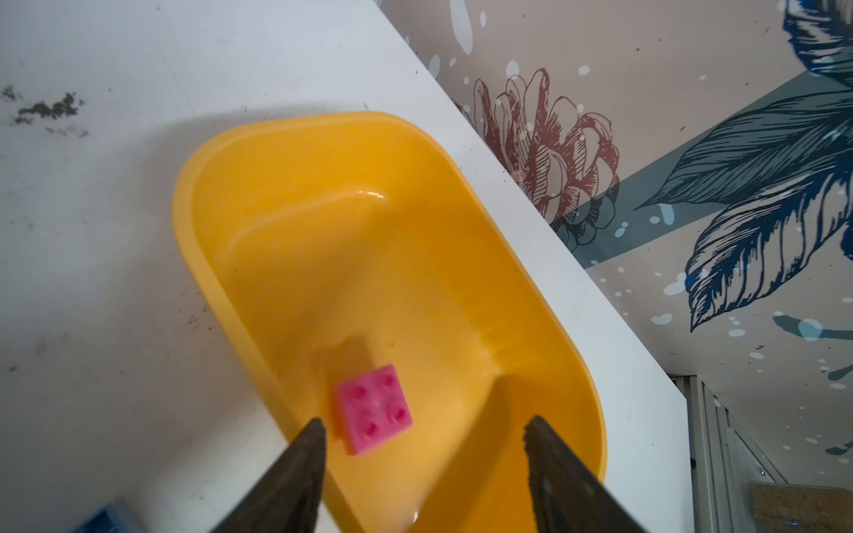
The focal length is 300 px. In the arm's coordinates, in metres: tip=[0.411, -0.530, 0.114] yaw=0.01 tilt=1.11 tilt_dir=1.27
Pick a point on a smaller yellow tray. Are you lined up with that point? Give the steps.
Smaller yellow tray: at (181, 221)
Spot straight below the gripper: (348, 443)
Error right in the image ≈ -0.084 m
Error up in the image ≈ 0.062 m
Image right, in the arm's axes = (cos(yaw), sin(yaw)) = (cos(0.01), sin(0.01)) = (1.000, 0.010)
Image up, in the arm's axes = (-sin(yaw), cos(yaw)) = (-0.010, 1.000)
Move = error right × image right + error up × image up = -0.084 × (1.000, 0.010) + 0.062 × (-0.010, 1.000) = (-0.085, 0.061) m
Goal = tip + move = (0.411, -0.530) + (-0.085, 0.061) = (0.326, -0.469) m
Length of the move = √((-0.085)² + 0.061²) = 0.105 m
Lined up (within 0.02 m)? 0.105 ≥ 0.02, so no
